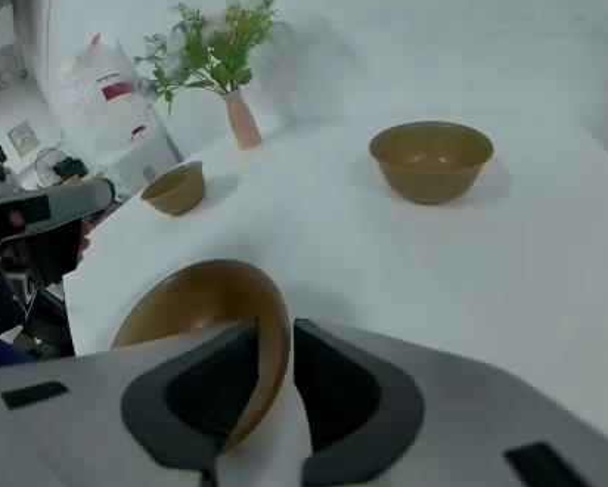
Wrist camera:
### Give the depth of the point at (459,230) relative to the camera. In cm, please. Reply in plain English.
Estimated at 17.7 cm.

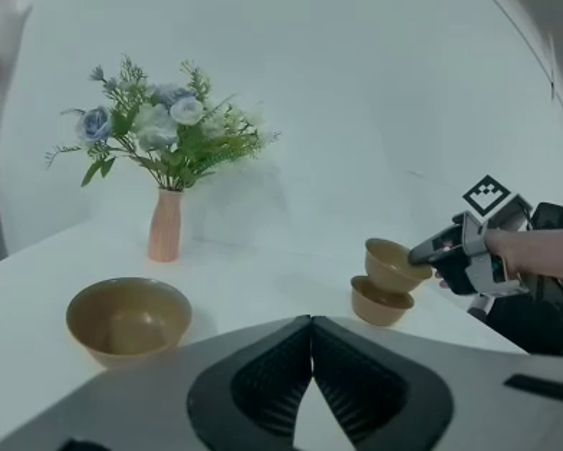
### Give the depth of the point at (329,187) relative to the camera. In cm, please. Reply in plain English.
Estimated at 54.9 cm.

